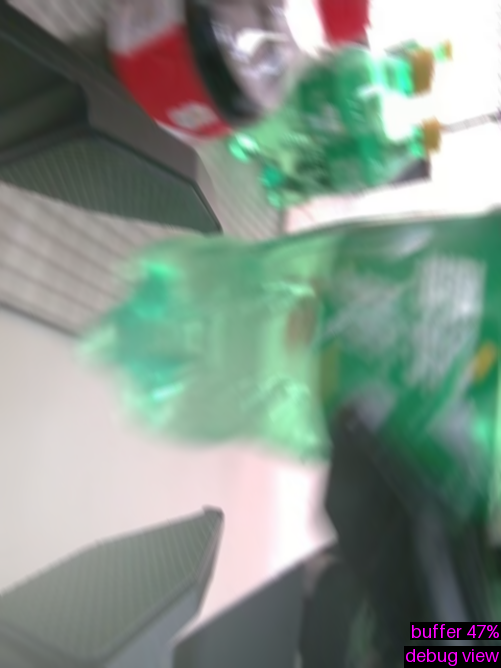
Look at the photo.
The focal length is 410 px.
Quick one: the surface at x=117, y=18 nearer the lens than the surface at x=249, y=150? Yes.
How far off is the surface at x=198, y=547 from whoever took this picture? 8.7 centimetres.
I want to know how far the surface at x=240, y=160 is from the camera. 36.5 centimetres.
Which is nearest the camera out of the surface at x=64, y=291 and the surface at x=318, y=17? The surface at x=318, y=17.
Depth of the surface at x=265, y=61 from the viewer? 15.8 centimetres.
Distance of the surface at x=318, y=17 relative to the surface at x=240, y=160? 22.0 centimetres.
